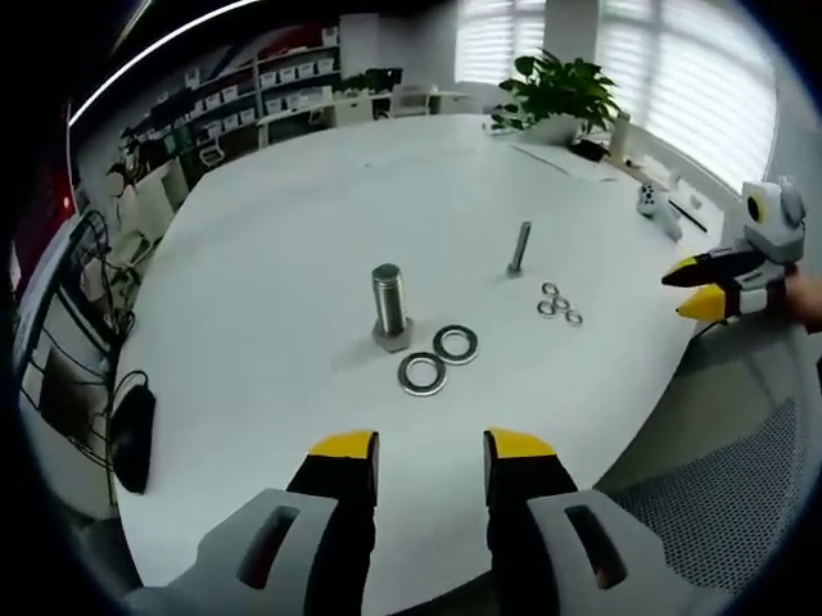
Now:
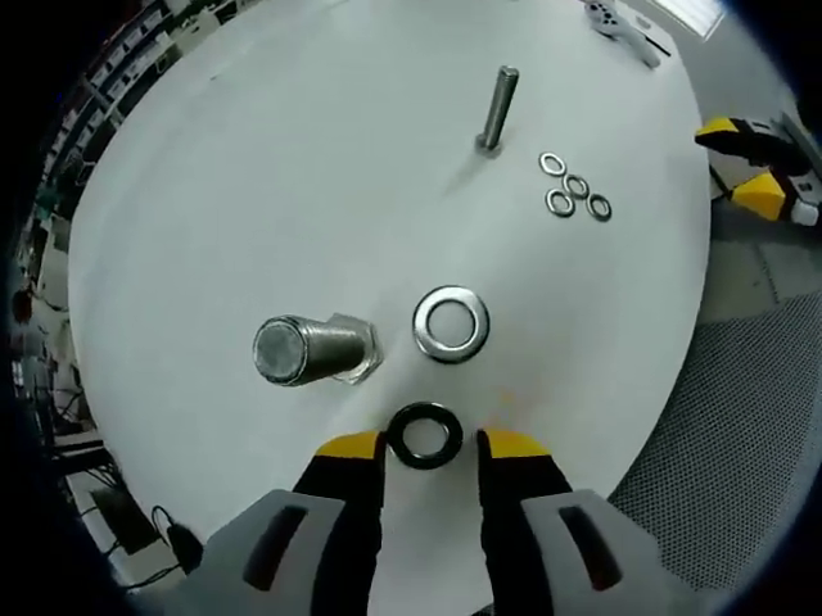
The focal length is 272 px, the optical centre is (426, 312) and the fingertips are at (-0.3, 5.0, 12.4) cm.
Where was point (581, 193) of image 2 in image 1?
[562, 306]
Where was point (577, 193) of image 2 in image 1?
[559, 306]
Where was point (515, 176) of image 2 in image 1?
[523, 289]
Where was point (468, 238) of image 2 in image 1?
[482, 309]
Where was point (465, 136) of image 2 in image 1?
[503, 263]
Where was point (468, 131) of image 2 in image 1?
[506, 261]
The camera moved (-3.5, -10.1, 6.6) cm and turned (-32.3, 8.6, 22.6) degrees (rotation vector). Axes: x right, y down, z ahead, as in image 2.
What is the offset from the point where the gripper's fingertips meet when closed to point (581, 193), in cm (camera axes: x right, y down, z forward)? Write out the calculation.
In image 1: (562, 306)
Lens distortion: too large to triangulate
Depth ≈ 13.8 cm
Right of the camera ≈ 9.6 cm
Down from the camera ≈ -7.4 cm
From the fingertips = (right, down, depth) - fingertips = (9.6, -7.4, 13.8) - (-0.3, 5.0, 12.4) = (9.9, -12.4, 1.4) cm
If I closed now, would that point be between the fingertips? no
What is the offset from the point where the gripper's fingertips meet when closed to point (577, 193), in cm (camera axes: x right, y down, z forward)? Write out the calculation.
In image 1: (559, 306)
Lens distortion: too large to triangulate
Depth ≈ 13.8 cm
Right of the camera ≈ 9.3 cm
Down from the camera ≈ -7.4 cm
From the fingertips = (right, down, depth) - fingertips = (9.3, -7.4, 13.8) - (-0.3, 5.0, 12.4) = (9.6, -12.4, 1.4) cm
If I closed now, would that point be between the fingertips? no
